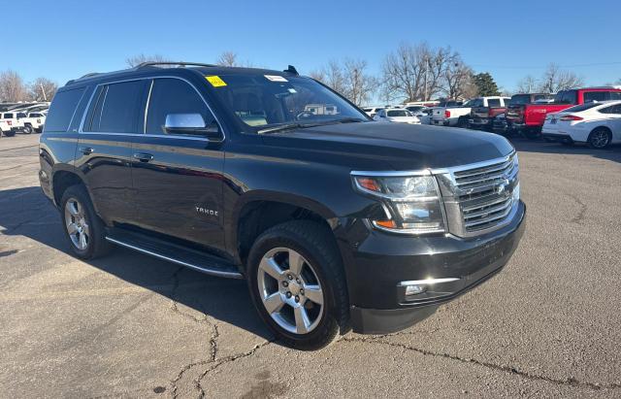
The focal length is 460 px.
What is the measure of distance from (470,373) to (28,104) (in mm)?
65622

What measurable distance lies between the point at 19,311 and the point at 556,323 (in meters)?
4.46

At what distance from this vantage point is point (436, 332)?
3.38 m

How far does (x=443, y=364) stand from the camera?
299 cm

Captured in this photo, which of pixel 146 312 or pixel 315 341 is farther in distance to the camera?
pixel 146 312

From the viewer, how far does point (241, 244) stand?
11.7 ft

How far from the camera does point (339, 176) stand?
281cm

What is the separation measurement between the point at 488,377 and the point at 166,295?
2848 mm

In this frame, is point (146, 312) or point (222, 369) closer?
point (222, 369)

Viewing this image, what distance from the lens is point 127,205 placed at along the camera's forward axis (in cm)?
443

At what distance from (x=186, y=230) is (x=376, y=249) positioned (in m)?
1.88

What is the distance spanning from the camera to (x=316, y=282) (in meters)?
3.05

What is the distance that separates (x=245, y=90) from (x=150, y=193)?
1248 millimetres

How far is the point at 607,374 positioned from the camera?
9.07ft

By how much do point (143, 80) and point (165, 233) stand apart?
1463mm

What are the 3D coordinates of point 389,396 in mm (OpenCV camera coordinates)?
(466, 1160, 2701)

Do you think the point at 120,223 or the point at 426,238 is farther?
the point at 120,223

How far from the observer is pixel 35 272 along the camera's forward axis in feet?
16.6

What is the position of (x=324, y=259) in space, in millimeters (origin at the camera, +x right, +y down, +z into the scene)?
(88, 377, 2871)

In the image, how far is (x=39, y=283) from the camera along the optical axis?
4.72 meters

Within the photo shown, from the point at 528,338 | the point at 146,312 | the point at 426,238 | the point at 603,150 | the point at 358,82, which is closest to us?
the point at 426,238

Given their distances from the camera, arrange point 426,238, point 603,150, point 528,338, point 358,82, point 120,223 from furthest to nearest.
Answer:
point 358,82, point 603,150, point 120,223, point 528,338, point 426,238

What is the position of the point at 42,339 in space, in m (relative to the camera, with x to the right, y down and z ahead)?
(-2.08, 1.08, 3.56)
